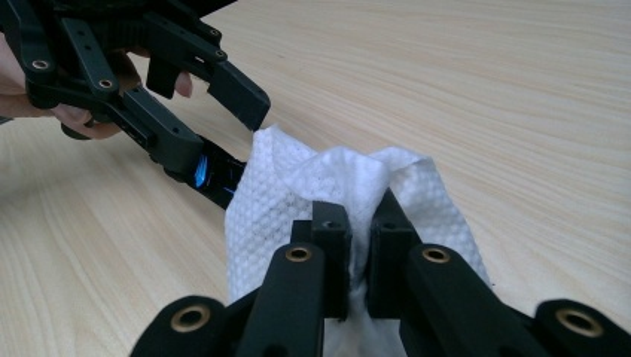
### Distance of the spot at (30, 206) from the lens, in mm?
257

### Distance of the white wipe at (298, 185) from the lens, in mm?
97

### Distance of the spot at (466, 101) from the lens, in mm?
257

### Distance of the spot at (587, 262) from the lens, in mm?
158

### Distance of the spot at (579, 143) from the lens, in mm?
209

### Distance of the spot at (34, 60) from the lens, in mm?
132

